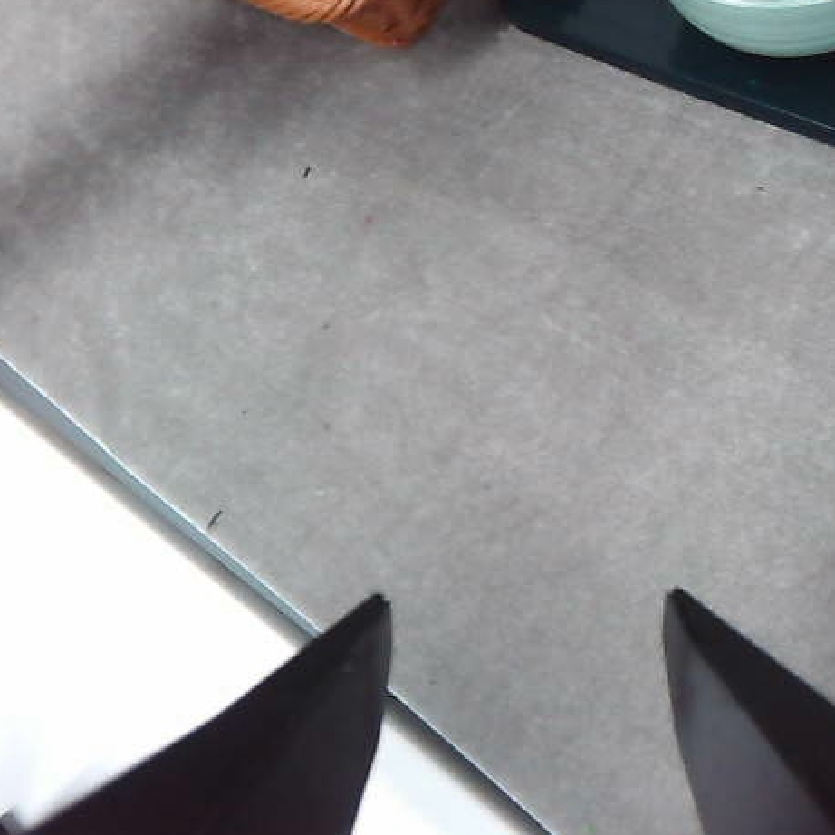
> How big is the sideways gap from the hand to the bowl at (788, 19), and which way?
right by 81 millimetres
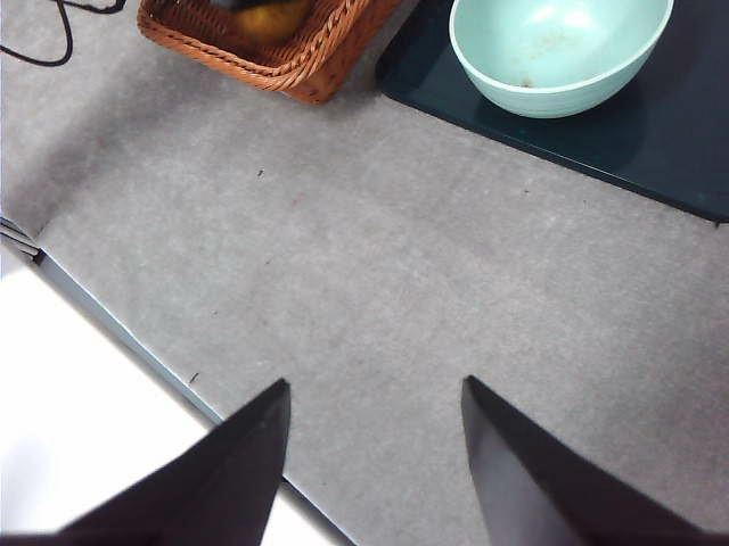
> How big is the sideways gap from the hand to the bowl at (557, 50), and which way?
right by 122 millimetres
